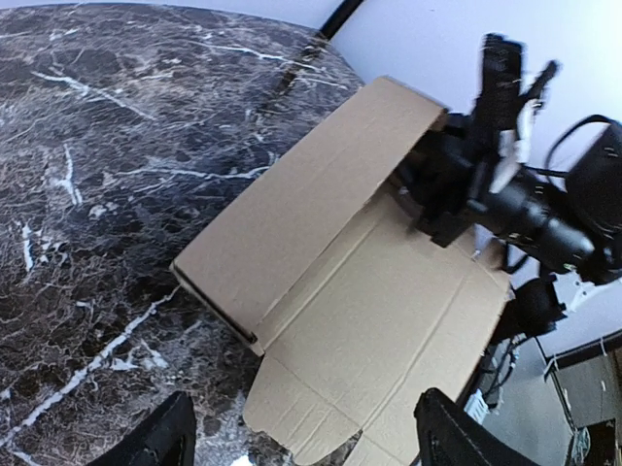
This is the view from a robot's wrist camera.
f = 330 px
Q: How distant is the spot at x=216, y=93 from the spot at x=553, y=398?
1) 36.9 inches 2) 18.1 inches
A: 1
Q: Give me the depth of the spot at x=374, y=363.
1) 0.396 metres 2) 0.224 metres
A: 2
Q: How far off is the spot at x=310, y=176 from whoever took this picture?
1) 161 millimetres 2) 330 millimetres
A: 1
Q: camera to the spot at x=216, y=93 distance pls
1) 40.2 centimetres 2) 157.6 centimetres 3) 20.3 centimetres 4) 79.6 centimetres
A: 1
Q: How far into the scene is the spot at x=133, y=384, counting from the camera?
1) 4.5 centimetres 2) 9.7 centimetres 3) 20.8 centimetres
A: 3
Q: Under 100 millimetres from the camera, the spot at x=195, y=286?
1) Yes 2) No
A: 2
